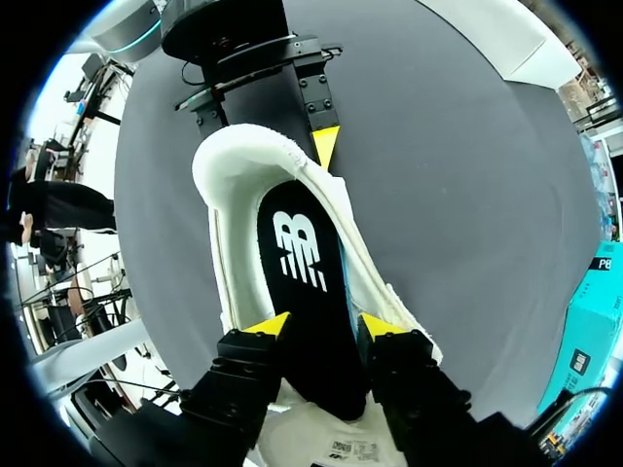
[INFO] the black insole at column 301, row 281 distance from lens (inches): 5
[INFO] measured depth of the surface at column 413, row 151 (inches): 7
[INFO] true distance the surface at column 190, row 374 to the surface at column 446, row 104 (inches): 19
